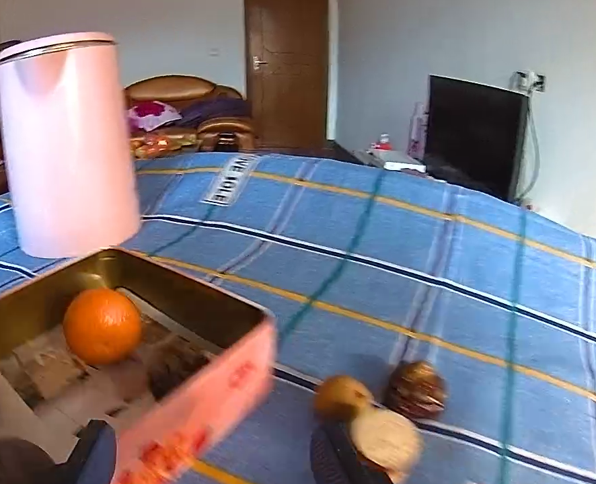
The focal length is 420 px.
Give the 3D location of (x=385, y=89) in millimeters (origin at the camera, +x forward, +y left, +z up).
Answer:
(3039, -712, 1195)

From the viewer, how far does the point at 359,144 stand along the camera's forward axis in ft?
12.23

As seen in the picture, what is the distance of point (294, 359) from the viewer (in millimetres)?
245

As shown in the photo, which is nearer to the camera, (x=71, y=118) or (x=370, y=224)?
(x=71, y=118)

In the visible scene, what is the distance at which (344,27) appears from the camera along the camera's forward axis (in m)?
3.80

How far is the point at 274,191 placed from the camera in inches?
17.07

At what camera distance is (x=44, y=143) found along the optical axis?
314 millimetres

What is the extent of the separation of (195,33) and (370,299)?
4178 millimetres

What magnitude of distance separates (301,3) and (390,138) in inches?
79.58

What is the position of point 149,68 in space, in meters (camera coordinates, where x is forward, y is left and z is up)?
(3.750, 1.381, 1.823)

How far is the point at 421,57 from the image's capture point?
2403 mm

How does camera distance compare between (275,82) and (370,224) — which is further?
(275,82)

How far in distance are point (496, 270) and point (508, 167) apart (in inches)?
52.17

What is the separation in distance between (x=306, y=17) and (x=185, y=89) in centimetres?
154.4

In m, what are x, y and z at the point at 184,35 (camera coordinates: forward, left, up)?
(3.715, 1.008, 2.142)

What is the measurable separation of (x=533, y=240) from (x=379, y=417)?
282 mm

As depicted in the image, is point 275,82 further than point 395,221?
Yes

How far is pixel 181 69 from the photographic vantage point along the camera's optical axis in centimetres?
384.2

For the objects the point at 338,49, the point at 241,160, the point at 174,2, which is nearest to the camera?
the point at 241,160

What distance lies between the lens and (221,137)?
126.85 inches

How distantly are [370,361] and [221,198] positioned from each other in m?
0.26

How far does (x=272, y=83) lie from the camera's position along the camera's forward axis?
4160 mm

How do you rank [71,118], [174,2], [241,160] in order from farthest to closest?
[174,2] → [241,160] → [71,118]
